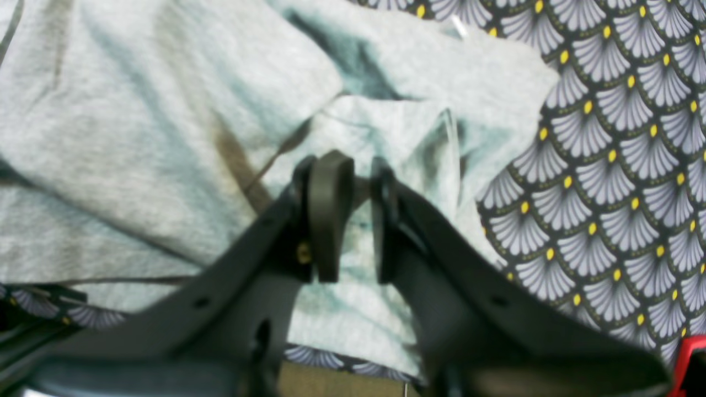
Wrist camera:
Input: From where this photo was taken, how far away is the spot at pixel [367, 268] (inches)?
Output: Estimated at 6 in.
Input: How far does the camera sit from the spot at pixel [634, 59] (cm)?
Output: 16 cm from the camera.
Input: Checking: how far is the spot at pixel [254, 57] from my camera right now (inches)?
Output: About 5 in from the camera.
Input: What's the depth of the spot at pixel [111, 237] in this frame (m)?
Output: The depth is 0.15 m.
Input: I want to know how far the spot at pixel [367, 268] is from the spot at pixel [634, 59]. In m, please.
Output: 0.18 m or so.
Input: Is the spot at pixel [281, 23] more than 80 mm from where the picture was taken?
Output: Yep.
